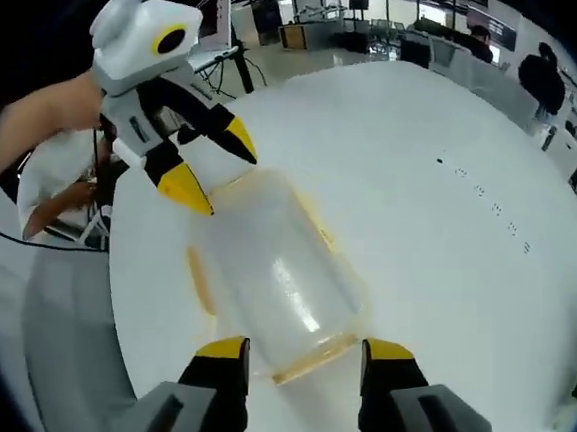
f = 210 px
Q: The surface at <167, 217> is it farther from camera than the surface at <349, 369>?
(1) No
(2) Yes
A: 2
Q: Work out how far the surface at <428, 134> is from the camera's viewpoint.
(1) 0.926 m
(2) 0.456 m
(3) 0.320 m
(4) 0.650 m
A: 3
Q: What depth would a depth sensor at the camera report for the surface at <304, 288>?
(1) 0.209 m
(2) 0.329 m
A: 1
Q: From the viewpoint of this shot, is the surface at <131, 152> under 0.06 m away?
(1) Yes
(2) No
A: 2
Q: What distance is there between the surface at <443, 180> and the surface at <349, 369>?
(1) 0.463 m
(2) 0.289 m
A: 2
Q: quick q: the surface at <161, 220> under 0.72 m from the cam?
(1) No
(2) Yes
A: 2
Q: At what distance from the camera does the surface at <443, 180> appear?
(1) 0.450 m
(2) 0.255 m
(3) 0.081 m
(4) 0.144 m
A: 2
